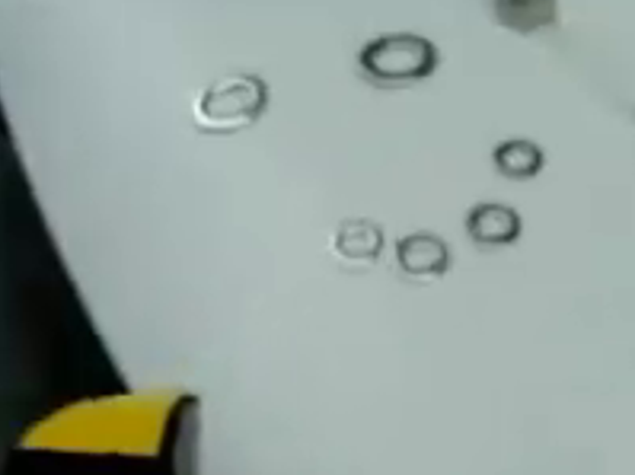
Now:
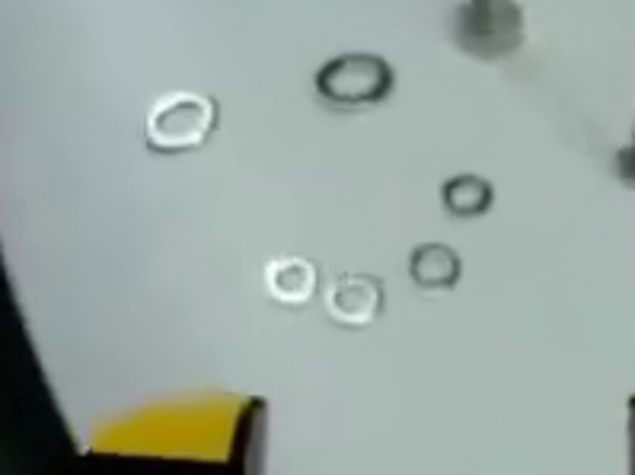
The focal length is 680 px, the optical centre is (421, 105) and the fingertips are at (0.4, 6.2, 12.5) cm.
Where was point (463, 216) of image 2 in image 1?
[517, 177]
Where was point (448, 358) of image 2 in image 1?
[507, 314]
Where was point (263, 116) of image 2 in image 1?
[310, 94]
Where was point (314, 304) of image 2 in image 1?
[377, 263]
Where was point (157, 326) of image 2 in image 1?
[222, 295]
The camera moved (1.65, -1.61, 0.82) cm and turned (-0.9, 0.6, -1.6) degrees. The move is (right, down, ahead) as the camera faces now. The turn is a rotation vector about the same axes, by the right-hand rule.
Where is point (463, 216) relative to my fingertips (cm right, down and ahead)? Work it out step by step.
Same point in image 1: (517, 177)
Lens distortion: small
Without the rotation = (517, 177) rotated by (0.9, -0.6, 1.6) degrees = (508, 169)
Parallax in y = 169 - 216 = -47 px
Pixels from centre = 169 - 105 = 64 px
Depth = (focal length * move down - pixels from centre * move ahead) / parallax = (680 * (-1.61) - 64 * 0.82) / (-47) = (-1094.8 - 52.48) / (-47) = -1147.28 / (-47) = 24.4 cm
Right of the camera = (x - centre x) * depth / focal length = (463 - 421) * 24.4 / 680 = 1.5 cm
Down from the camera = (y - centre y) * depth / focal length = (216 - 105) * 24.4 / 680 = 4.0 cm
Offset = (right, down, depth) - fingertips = (1.5, 4.0, 24.4) - (0.4, 6.2, 12.5) = (1.1, -2.2, 11.9) cm
Between the fingers? no
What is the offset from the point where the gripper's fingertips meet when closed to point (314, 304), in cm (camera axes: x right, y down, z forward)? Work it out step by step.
Same point in image 1: (377, 263)
Lens distortion: small
Without the rotation = (377, 263) rotated by (0.9, -0.6, 1.6) degrees = (366, 251)
Parallax in y = 251 - 304 = -53 px
Pixels from centre = 251 - 105 = 146 px
Depth = (focal length * move down - pixels from centre * move ahead) / parallax = (680 * (-1.61) - 146 * 0.82) / (-53) = (-1094.8 - 119.72) / (-53) = -1214.52 / (-53) = 22.9 cm
Right of the camera: about -3.7 cm
Down from the camera: about 6.9 cm
Offset = (right, down, depth) - fingertips = (-3.7, 6.9, 22.9) - (0.4, 6.2, 12.5) = (-4.1, 0.7, 10.4) cm
Between the fingers? no
